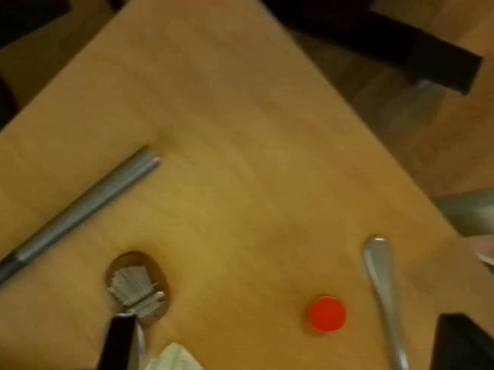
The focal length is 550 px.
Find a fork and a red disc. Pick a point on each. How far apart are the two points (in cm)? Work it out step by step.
Fork: at (392, 339), depth ≈ 49.2 cm
Red disc: at (327, 314), depth ≈ 49.5 cm
Difference in the image plane ≈ 6.1 cm
Depth difference = 49.5 − 49.2 = 0.3 cm
Distance = √(difference in the image plane² + depth difference²) = √(6.1² + 0.3²) = 6.1 cm
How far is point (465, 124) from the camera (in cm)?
129.5
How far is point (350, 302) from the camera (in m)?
0.500
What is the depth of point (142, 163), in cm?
47.6
